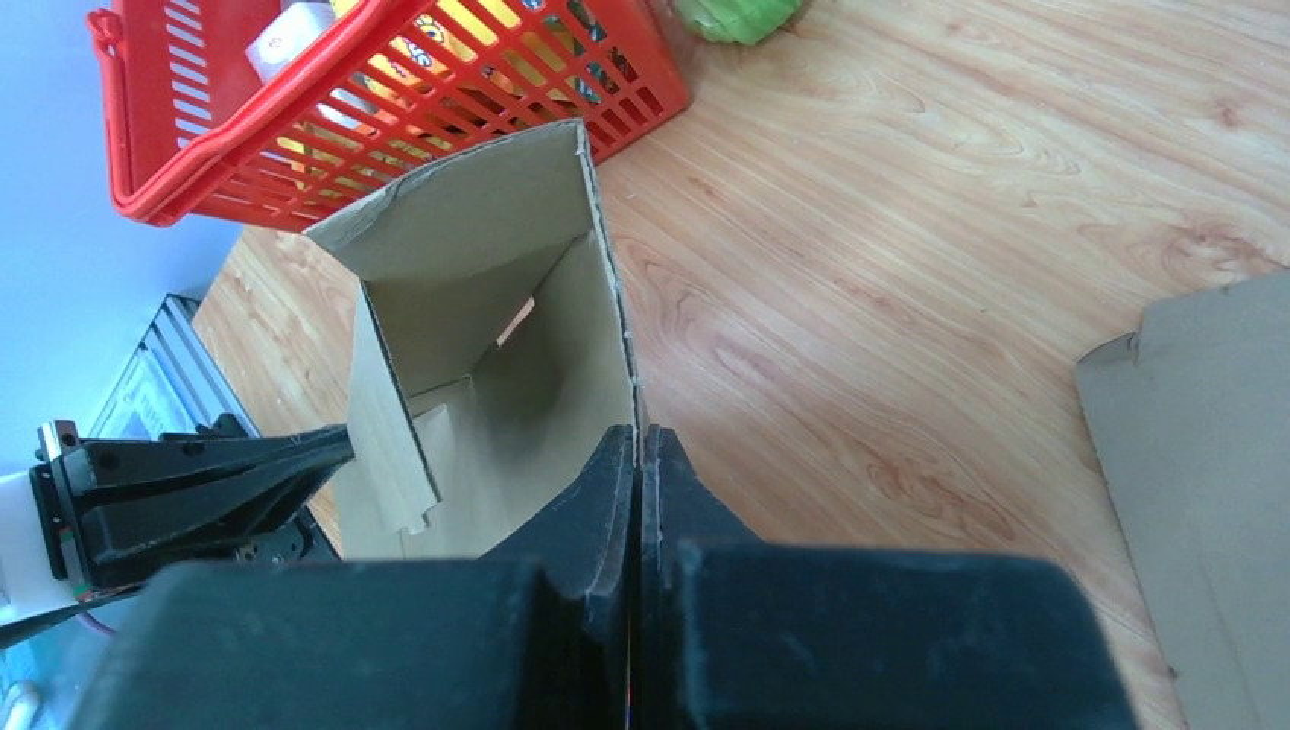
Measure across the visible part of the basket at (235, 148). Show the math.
Real size ≈ 34.9 cm
Edges: (107, 115), (670, 115)
Apparent size = 670 − 107 = 563 px
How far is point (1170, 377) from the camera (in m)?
0.322
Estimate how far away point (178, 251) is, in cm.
76.0
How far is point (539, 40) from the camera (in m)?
0.365
